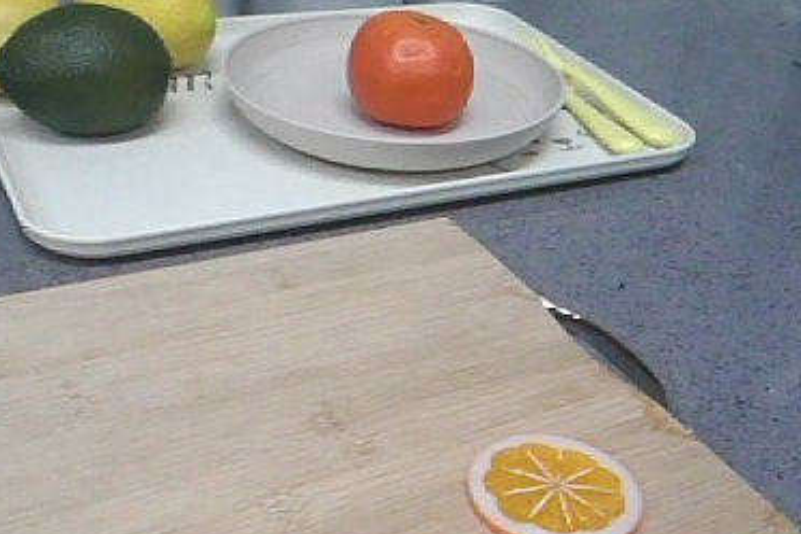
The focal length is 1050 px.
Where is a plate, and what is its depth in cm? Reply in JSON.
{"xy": [289, 69], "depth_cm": 66.6}
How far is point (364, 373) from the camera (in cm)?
39.8
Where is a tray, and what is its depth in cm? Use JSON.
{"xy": [197, 177], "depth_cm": 53.9}
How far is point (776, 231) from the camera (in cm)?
55.2
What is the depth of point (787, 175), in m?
0.611
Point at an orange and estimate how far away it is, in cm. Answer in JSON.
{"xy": [408, 59], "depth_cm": 56.4}
